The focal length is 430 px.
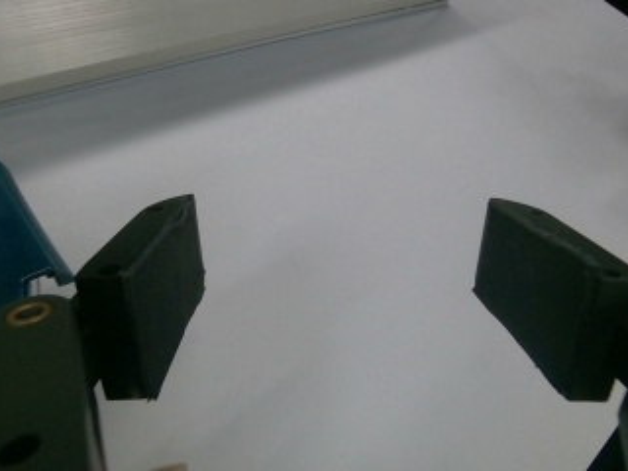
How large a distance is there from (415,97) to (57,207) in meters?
0.234

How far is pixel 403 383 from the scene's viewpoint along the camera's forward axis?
7.30 inches

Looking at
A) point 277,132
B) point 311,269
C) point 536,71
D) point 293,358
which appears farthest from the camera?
point 536,71

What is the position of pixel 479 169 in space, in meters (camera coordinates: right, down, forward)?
(0.108, -0.043, 0.277)

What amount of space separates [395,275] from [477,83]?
20.2cm

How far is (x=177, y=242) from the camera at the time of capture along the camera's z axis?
93 millimetres

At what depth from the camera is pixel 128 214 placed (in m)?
0.196

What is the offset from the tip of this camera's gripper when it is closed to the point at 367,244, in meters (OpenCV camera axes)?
(0.024, 0.009, 0.114)

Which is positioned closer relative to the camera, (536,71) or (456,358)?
(456,358)

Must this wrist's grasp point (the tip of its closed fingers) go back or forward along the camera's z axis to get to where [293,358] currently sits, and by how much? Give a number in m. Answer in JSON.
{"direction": "forward", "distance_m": 0.072}

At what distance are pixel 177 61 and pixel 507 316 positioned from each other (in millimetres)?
237

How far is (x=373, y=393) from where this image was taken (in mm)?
180

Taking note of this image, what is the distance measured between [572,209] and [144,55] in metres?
0.284

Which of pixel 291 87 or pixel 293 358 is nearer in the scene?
pixel 293 358

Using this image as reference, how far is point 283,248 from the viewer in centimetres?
20.7

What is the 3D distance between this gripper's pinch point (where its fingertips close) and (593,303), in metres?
0.058

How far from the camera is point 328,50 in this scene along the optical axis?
12.00 inches

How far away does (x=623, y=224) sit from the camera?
0.935 ft

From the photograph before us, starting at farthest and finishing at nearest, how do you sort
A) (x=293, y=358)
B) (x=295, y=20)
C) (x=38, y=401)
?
(x=295, y=20)
(x=293, y=358)
(x=38, y=401)

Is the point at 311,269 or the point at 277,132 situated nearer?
the point at 311,269

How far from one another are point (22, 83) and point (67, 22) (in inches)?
2.29

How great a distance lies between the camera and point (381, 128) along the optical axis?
0.274m

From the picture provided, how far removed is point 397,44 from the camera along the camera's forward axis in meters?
0.332

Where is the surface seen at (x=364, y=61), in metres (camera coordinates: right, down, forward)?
(0.036, -0.126, 0.308)

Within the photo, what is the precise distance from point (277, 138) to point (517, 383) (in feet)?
0.583

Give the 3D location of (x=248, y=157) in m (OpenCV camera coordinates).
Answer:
(-0.036, -0.042, 0.233)

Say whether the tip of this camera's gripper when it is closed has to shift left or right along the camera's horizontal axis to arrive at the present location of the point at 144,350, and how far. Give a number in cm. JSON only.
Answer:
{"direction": "left", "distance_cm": 3.5}
